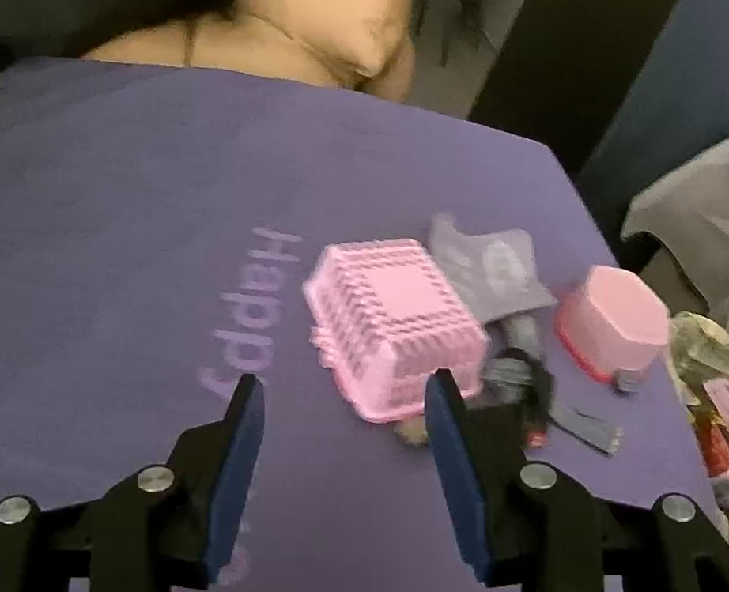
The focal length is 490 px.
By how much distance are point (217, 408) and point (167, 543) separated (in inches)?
4.76

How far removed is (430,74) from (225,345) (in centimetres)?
214.1

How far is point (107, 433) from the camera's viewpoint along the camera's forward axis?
0.530 feet

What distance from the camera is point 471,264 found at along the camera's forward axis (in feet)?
0.920

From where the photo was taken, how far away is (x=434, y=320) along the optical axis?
0.637ft

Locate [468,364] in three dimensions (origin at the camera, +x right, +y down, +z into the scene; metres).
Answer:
(0.043, 0.029, 0.197)

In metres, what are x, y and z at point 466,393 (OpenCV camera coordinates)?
(0.044, 0.042, 0.205)

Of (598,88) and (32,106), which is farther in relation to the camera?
(598,88)

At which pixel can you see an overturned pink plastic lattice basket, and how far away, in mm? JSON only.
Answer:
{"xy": [394, 320], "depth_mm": 189}

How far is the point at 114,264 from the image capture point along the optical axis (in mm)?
216

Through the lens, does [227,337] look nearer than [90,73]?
Yes

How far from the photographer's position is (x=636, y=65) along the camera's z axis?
0.421 m

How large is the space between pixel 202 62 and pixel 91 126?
0.749 feet

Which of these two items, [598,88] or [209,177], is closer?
[209,177]

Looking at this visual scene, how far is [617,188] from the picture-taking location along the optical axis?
0.520 meters

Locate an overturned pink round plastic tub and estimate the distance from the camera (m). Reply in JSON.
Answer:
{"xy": [616, 320], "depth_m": 0.231}

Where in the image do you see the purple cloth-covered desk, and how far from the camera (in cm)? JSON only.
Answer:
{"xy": [70, 257], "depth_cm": 21.0}

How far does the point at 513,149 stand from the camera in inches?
16.11

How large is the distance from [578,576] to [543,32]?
80.7 centimetres

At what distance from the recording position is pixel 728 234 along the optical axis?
434 millimetres
